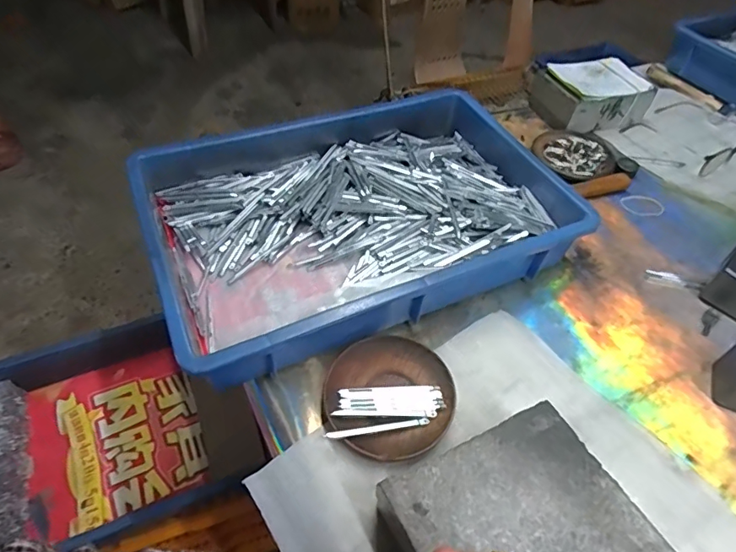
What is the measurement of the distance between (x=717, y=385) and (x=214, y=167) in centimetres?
56.2

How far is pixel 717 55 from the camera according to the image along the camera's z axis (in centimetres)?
81.9

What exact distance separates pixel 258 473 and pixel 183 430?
13.11 inches

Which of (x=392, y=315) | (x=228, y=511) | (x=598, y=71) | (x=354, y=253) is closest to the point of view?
(x=392, y=315)

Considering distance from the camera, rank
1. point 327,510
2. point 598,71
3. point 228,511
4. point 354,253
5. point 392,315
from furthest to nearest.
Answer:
1. point 598,71
2. point 228,511
3. point 354,253
4. point 392,315
5. point 327,510

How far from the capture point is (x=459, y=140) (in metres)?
0.659

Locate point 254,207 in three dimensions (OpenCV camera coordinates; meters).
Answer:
(-0.129, -0.078, 0.559)

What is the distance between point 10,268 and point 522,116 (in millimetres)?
1164

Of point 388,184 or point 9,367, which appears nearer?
point 388,184

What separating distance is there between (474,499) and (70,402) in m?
0.621

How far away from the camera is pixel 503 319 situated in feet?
1.663

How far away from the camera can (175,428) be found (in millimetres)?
694

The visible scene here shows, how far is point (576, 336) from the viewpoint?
502 millimetres

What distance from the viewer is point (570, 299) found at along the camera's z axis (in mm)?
533

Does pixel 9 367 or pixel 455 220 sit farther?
pixel 9 367

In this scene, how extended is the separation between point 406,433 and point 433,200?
10.58 inches

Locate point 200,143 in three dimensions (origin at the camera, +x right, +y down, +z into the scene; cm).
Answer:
(-18.4, -14.6, 53.9)

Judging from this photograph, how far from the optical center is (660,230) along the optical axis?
2.007 ft

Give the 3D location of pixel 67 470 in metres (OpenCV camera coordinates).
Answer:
(-0.399, 0.258, 0.652)

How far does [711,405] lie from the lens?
457 mm

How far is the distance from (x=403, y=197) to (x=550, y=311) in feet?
0.677

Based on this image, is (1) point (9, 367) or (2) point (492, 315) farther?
(1) point (9, 367)

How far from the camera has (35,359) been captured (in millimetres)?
682
